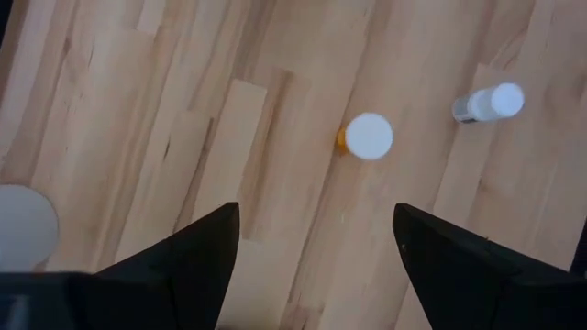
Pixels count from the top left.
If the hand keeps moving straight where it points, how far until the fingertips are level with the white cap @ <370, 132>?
0.182 meters.
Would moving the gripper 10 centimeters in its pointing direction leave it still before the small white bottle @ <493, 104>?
Yes.
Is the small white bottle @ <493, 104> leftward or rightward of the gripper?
Right.
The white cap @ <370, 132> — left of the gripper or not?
No.
